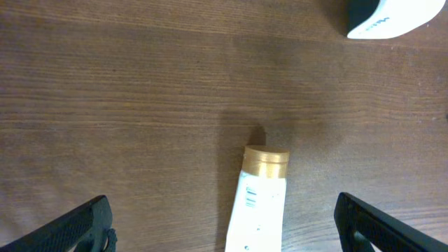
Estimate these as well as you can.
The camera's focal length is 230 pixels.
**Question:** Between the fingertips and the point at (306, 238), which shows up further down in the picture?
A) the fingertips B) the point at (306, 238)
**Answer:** B

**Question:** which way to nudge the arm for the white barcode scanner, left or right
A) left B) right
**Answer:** B

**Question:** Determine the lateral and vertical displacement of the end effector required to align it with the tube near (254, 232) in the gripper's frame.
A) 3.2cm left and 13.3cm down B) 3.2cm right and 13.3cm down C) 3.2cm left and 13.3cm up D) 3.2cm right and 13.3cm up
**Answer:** B

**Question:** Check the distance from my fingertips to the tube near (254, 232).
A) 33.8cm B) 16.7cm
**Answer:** B

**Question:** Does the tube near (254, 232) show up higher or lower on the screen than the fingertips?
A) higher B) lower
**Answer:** B

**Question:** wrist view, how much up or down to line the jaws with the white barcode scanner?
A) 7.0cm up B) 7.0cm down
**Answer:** A

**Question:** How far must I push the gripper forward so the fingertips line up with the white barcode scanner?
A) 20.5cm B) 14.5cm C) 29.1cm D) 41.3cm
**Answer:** A

